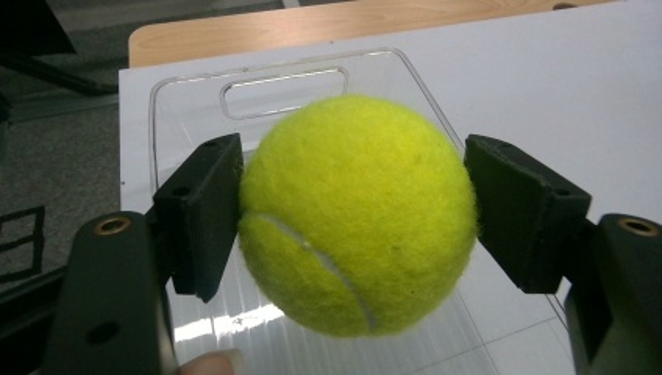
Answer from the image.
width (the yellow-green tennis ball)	6.7 cm
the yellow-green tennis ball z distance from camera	8.2 cm
